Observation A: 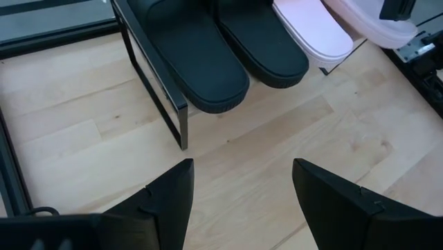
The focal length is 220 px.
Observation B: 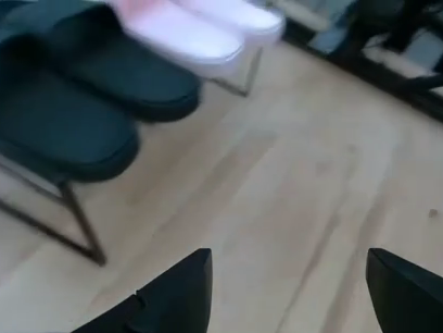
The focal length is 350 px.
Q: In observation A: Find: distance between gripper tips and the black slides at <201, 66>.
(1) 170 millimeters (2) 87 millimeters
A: (1) 170 millimeters
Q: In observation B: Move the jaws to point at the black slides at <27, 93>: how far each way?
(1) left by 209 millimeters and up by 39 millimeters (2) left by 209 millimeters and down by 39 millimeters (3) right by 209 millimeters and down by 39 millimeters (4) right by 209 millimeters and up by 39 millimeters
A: (1) left by 209 millimeters and up by 39 millimeters
